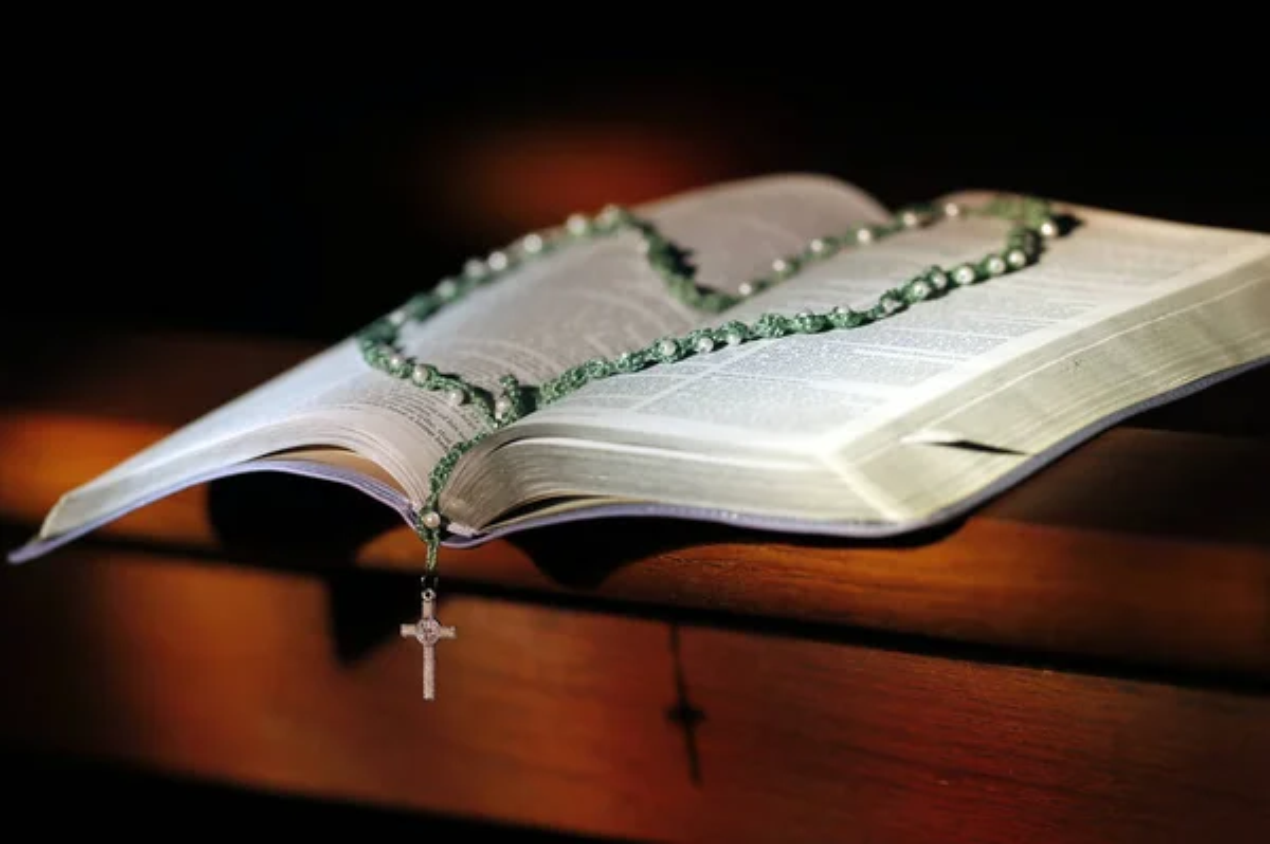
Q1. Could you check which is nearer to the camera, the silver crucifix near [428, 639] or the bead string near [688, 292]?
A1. The silver crucifix.

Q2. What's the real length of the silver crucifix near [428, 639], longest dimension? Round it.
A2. 3cm.

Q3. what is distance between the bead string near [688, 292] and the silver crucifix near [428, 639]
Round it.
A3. 16cm.

